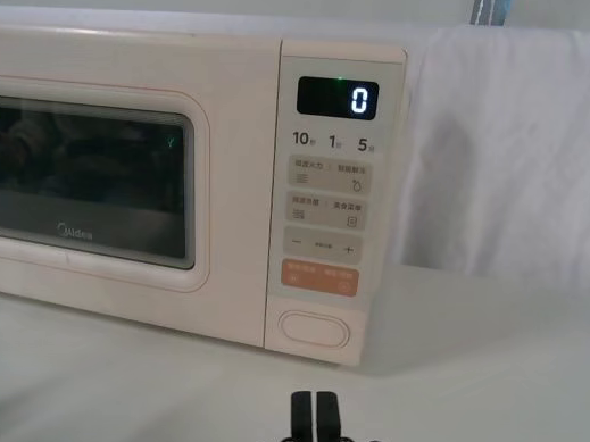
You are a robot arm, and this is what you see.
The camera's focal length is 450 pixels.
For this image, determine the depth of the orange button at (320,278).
approximately 34.0 cm
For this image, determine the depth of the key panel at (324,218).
approximately 32.1 cm
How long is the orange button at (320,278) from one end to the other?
approximately 5.8 cm
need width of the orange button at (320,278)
approximately 2.3 cm
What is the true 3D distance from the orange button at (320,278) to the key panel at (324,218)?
approximately 4.8 cm
